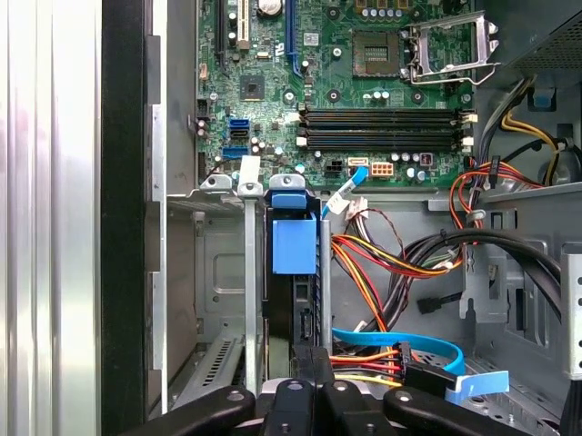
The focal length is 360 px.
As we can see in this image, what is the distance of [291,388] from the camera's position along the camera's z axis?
0.115m

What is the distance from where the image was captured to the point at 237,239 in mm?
328

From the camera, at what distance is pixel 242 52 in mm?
316

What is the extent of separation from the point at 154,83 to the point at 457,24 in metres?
0.273

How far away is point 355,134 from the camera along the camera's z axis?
1.023 ft

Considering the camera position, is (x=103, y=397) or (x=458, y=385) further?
(x=103, y=397)

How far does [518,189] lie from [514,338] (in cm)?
11.4

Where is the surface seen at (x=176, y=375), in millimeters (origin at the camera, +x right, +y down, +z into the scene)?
(-77, 103, 241)

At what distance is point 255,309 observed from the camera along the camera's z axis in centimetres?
17.7

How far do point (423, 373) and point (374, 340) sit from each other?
94mm

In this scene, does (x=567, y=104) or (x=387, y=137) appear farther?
(x=567, y=104)

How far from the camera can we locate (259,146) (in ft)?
1.002

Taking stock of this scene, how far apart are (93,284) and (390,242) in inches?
10.88

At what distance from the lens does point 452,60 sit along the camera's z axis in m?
0.320

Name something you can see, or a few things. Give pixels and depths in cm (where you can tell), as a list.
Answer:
- disk (293, 313): 17.8 cm
- blue flat cable (400, 337)

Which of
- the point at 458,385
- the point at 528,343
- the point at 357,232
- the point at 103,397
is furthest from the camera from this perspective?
the point at 357,232

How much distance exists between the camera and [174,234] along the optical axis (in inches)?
10.21

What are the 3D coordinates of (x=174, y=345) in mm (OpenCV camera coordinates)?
(-79, 83, 240)
